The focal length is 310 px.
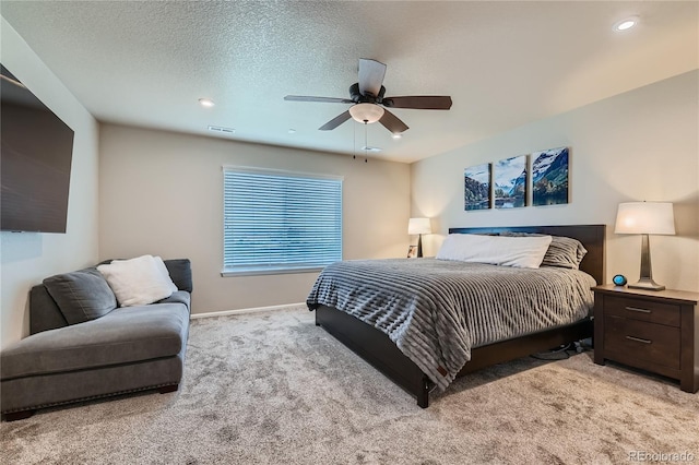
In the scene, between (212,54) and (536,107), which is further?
(536,107)

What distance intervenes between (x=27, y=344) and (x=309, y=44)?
2.63m

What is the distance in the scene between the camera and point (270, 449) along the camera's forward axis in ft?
5.23

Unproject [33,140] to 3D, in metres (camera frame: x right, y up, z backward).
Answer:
(-2.05, 0.60, -1.99)

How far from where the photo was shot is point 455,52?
2240mm

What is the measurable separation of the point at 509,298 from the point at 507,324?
0.64 ft

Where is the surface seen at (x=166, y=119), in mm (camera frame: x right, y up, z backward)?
(-2112, 1305, -3537)

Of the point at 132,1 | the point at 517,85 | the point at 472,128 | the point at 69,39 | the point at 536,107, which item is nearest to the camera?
the point at 132,1

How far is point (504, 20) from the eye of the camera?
1.89 meters

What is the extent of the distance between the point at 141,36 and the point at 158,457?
8.37ft

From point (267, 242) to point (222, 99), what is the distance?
7.03 feet

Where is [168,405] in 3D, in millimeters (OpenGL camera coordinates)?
(-1179, -1129, -1999)

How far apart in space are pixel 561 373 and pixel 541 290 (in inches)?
26.0

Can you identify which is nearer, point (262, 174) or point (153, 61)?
point (153, 61)

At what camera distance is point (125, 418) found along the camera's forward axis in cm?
185

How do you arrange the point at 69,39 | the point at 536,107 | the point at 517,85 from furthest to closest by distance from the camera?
the point at 536,107 → the point at 517,85 → the point at 69,39

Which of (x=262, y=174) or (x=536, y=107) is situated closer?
(x=536, y=107)

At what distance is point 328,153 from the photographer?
4973mm

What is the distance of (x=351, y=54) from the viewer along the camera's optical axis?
2248 millimetres

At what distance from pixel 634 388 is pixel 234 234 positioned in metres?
4.41

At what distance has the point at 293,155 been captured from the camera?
473 cm

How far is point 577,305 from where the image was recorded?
279 cm

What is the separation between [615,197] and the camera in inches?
119
